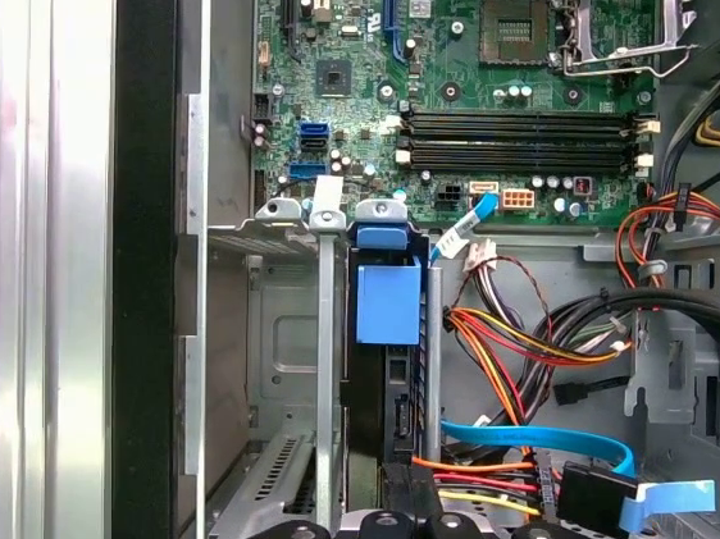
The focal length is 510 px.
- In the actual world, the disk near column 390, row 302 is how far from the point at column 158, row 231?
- Just about 7.6 cm.
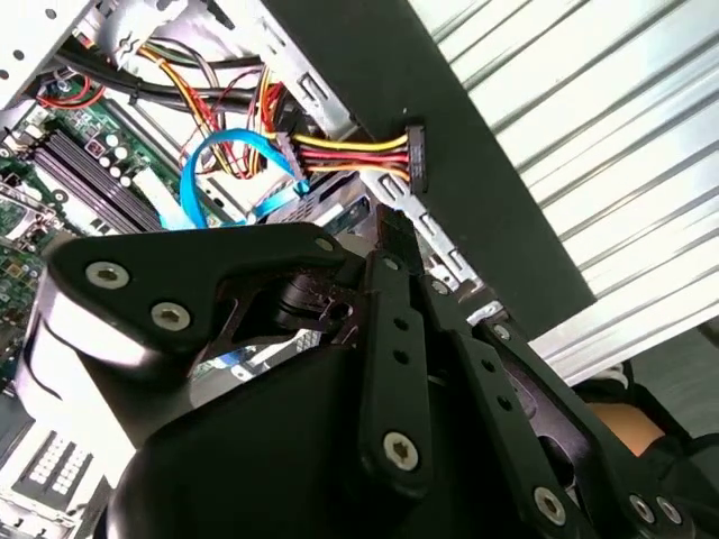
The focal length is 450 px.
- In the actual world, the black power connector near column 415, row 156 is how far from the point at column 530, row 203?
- Just about 5.8 cm.
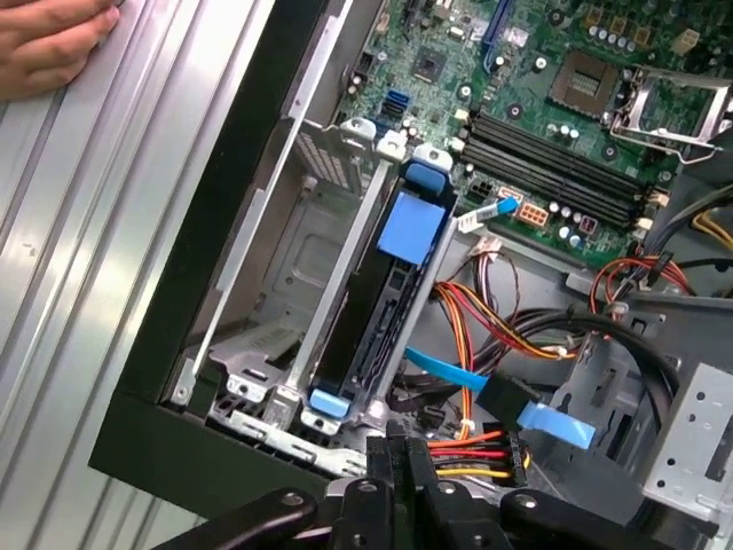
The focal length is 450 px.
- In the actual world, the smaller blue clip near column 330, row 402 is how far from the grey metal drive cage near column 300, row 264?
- Just about 17.5 cm.
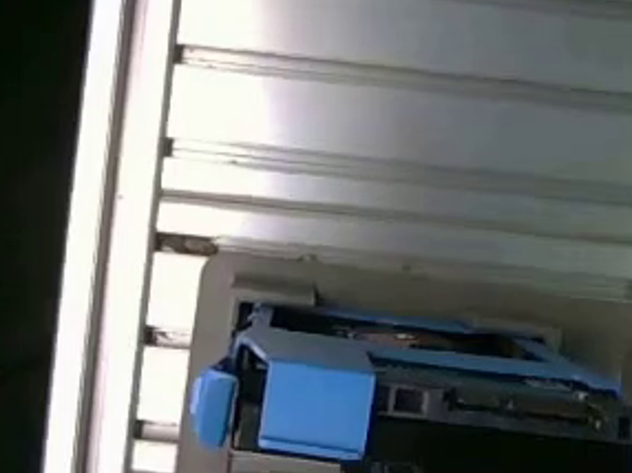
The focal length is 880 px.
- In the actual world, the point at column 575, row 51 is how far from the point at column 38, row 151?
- Just about 94.6 cm.
